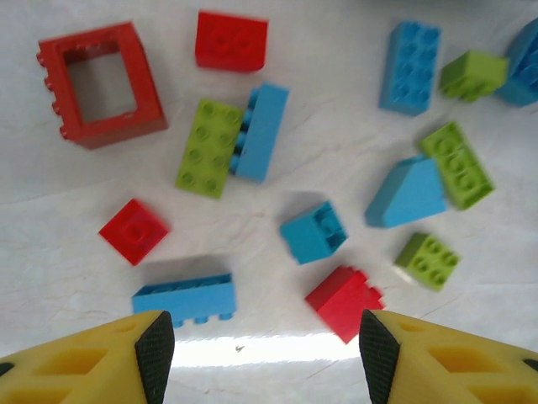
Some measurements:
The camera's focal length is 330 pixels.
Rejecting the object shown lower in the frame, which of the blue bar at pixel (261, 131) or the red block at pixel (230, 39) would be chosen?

The red block

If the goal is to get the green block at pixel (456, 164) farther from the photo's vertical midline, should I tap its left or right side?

Left

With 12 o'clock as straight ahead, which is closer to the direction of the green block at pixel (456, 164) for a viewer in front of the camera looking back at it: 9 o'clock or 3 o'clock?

9 o'clock

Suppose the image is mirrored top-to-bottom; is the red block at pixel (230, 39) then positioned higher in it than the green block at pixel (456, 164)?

No

